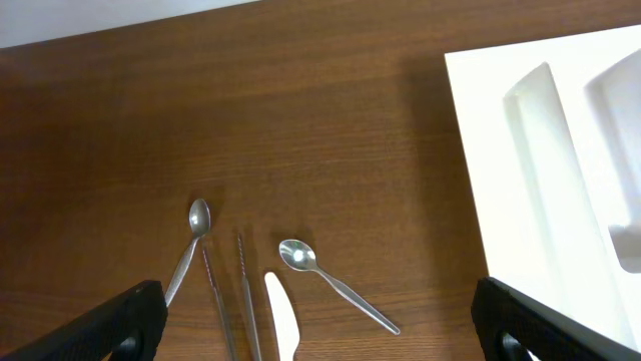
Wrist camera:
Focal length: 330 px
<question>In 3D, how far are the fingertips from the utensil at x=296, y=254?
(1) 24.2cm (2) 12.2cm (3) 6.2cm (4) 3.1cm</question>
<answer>1</answer>
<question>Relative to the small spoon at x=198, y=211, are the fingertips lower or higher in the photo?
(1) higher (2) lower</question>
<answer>2</answer>
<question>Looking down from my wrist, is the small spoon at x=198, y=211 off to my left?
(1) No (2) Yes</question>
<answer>2</answer>
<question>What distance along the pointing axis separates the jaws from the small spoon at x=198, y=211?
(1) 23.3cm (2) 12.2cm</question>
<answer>1</answer>
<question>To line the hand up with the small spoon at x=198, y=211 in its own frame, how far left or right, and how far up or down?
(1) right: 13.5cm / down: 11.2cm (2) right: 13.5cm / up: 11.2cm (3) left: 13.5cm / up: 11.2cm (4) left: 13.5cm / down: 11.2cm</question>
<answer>4</answer>
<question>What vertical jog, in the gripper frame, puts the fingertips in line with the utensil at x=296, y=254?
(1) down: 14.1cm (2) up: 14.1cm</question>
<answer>1</answer>
